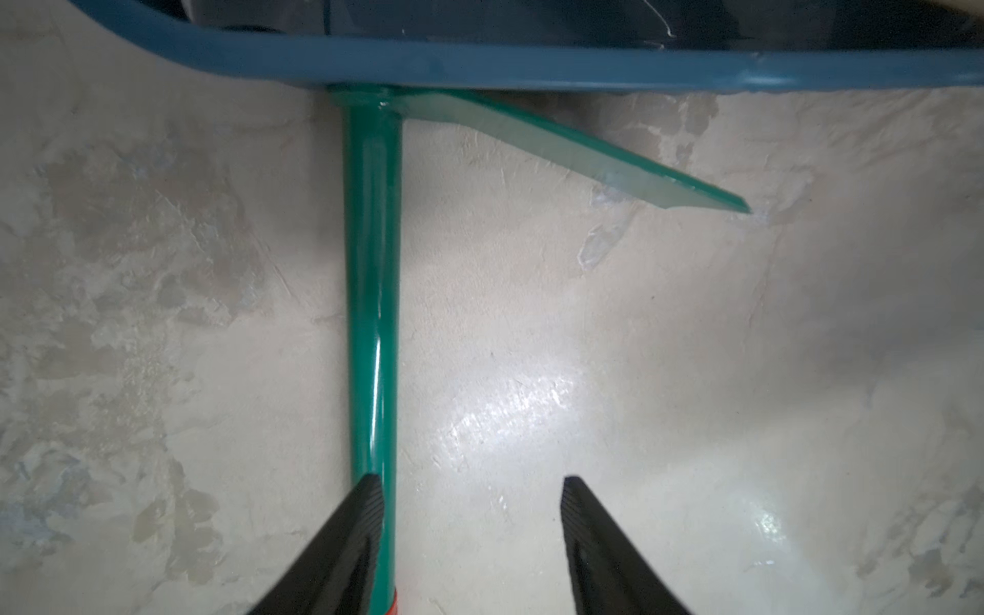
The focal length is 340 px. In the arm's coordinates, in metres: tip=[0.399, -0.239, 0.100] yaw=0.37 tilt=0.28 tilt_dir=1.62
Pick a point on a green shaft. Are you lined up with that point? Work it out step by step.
Green shaft: at (374, 146)
Where the gripper would land: (462, 368)
Gap right in the image ≈ -0.033 m
Gap up in the image ≈ 0.095 m
Image right, in the arm's axes = (cos(yaw), sin(yaw)) = (cos(0.37), sin(0.37)) = (0.932, 0.362)
Image up, in the arm's axes = (-sin(yaw), cos(yaw)) = (-0.362, 0.932)
Move = gap right · image right + gap up · image up = -0.033 · (0.932, 0.362) + 0.095 · (-0.362, 0.932) = (-0.065, 0.077) m
New position = tip + move = (0.399, -0.239) + (-0.065, 0.077) = (0.334, -0.162) m
Length of the move = √((-0.065)² + 0.077²) = 0.101 m
Lined up (within 0.02 m)? 0.101 ≥ 0.02, so no
